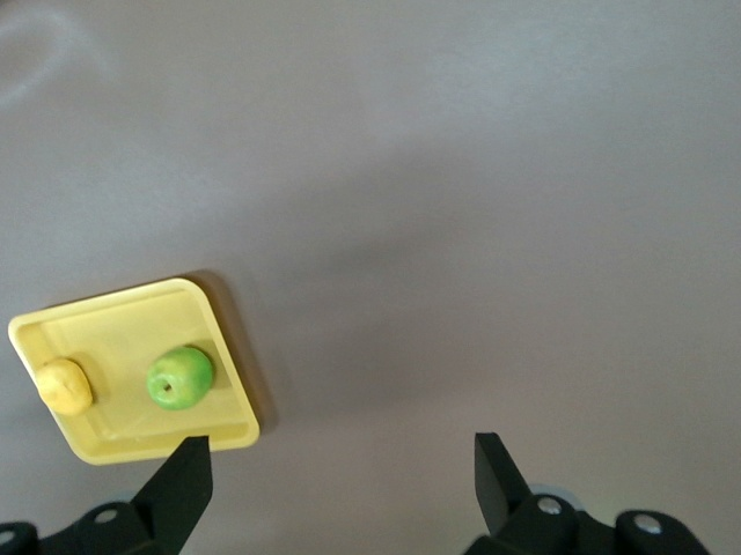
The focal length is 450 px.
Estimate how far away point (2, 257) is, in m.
0.638
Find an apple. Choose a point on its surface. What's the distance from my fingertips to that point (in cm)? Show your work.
Where the fingertips would meet: at (343, 442), depth: about 16.4 cm
Apple: at (181, 376), depth: about 57.5 cm
Forward = object depth - fingertip depth = 57.5 - 16.4 = 41.1 cm
Right of the fingertips: about -23.7 cm
Down from the fingertips: about 6.6 cm
Distance = sqrt(forward^2 + right^2 + down^2) = sqrt(41.1^2 + (-23.7)^2 + 6.6^2) = 47.9 cm
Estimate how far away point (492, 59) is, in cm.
45.3
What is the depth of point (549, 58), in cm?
44.4
